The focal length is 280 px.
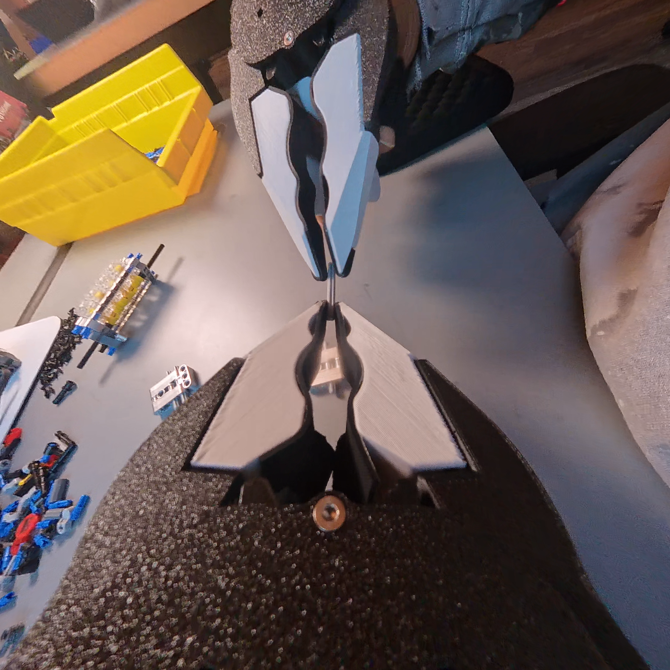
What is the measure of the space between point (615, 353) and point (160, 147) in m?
0.645

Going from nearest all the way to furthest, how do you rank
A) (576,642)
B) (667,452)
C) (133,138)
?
(576,642), (667,452), (133,138)

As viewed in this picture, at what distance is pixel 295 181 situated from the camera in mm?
145

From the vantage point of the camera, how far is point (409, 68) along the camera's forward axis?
16.5 cm

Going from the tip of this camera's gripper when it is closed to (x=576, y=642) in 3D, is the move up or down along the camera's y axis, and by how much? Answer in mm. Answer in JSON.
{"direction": "down", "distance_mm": 57}

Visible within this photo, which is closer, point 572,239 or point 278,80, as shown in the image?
point 278,80

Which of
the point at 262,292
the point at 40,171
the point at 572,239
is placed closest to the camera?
the point at 572,239

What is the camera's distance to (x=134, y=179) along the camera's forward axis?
0.342m

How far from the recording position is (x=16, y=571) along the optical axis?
197 millimetres

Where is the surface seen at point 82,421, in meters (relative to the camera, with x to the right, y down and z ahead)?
(-0.228, 0.078, 0.254)

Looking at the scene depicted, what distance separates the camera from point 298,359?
96 mm

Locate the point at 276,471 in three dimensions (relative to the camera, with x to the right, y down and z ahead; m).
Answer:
(-0.014, 0.032, 0.067)

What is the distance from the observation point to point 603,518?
0.400 feet

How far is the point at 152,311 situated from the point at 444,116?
34.6 centimetres

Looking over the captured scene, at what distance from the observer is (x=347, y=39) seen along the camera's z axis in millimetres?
125

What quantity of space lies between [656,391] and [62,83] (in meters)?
0.832

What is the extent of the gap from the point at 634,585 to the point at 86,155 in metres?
0.533

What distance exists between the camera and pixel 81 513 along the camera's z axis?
0.685 ft

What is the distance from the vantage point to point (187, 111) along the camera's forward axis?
0.387 m

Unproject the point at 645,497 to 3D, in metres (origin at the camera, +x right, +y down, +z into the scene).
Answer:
(0.133, 0.070, 0.120)

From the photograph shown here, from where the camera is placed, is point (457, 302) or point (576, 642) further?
point (457, 302)

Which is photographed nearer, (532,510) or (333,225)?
(532,510)

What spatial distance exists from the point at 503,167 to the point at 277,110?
0.191 meters

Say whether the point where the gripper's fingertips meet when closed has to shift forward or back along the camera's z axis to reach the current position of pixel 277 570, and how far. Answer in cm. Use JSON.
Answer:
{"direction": "back", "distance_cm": 10.8}

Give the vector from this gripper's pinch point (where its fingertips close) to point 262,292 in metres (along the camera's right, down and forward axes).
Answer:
(-0.066, -0.024, 0.104)

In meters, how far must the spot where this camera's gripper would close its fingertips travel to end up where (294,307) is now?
0.091
